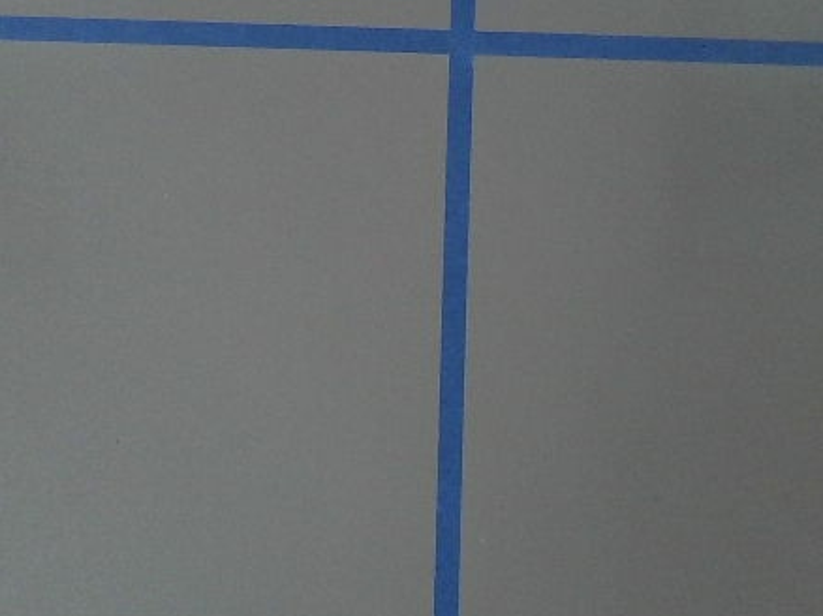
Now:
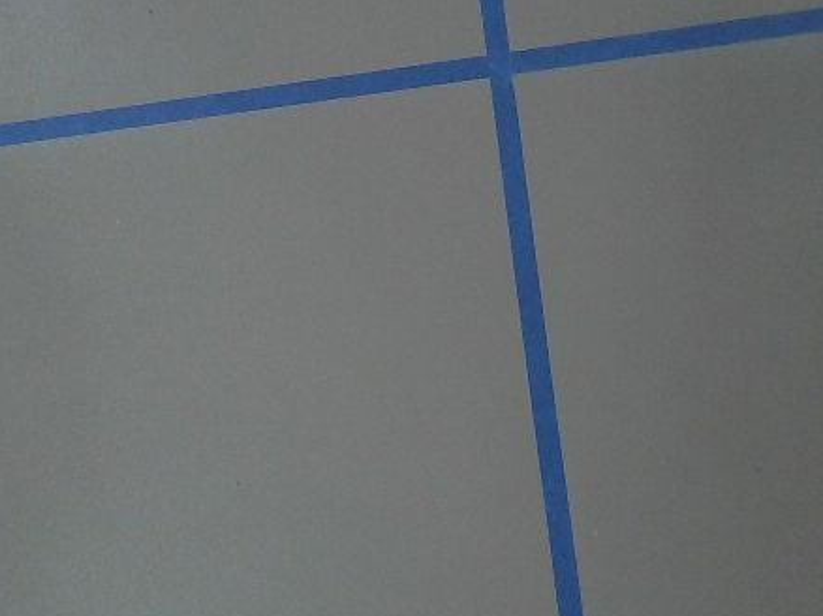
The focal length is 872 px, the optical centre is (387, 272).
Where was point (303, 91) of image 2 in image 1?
[250, 33]
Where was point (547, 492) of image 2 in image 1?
[441, 493]
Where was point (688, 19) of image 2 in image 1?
[661, 29]
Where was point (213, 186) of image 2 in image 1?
[136, 120]
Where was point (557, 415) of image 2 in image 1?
[463, 416]
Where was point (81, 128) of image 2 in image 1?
[0, 32]
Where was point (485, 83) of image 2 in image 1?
[444, 58]
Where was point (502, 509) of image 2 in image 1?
[392, 504]
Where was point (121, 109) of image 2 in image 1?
[47, 19]
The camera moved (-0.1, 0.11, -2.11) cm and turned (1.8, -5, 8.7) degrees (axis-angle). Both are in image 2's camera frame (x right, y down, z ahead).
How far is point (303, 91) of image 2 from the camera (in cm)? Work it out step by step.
Same point in image 1: (250, 33)
Lens distortion: small
Corrected for the turn = (250, 33) rotated by (-1.8, 5, -8.7) degrees = (296, 82)
Shift in y = 82 - 91 = -9 px, too small to triangulate
Depth ≈ 38.1 cm
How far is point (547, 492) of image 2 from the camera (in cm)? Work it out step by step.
Same point in image 1: (441, 493)
Lens distortion: small
Corrected for the turn = (441, 493) rotated by (-1.8, 5, -8.7) degrees = (554, 508)
Shift in y = 508 - 492 = 16 px
Pixels from centre = 508 - 272 = 236 px
Depth = (focal length * move down - pixels from centre * move ahead) / shift = (872 * 0.11 - 236 * (-2.11)) / 16 = (95.92 - (-497.96)) / 16 = 593.88 / 16 = 37.1 cm
